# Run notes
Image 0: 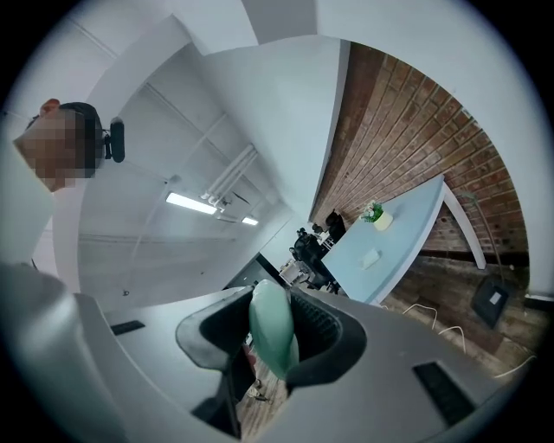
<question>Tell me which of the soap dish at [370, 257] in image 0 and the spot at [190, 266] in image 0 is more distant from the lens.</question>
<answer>the spot at [190, 266] in image 0</answer>
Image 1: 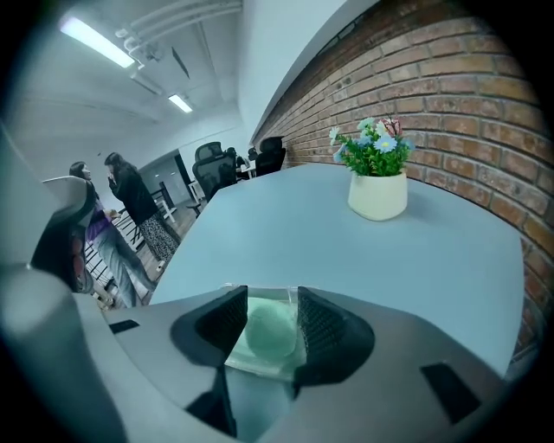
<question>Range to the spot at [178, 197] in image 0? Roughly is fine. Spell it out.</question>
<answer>one hundred seventy-six centimetres</answer>
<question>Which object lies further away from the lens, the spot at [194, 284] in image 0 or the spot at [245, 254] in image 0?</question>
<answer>the spot at [245, 254] in image 0</answer>
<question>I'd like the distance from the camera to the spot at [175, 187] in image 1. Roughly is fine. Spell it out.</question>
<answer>three hundred ninety-four centimetres</answer>
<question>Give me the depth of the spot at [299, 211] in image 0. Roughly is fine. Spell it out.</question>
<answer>four hundred forty-nine centimetres</answer>
